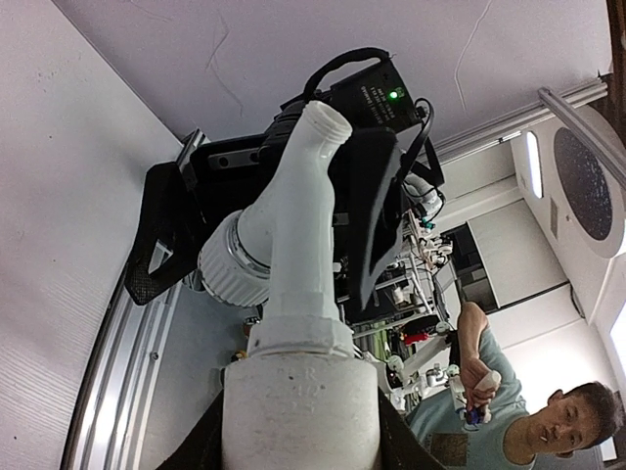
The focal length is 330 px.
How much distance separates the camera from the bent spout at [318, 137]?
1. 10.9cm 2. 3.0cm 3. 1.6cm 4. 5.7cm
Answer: 1. 10.9cm
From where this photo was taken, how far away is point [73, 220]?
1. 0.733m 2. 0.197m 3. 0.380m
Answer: 3. 0.380m
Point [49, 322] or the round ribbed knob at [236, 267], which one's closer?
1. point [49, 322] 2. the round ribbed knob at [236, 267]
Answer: 2. the round ribbed knob at [236, 267]
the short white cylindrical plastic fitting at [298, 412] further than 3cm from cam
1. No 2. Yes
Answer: 2. Yes
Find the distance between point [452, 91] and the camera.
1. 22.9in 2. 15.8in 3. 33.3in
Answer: 1. 22.9in
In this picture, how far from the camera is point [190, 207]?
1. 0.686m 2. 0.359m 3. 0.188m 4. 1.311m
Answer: 3. 0.188m
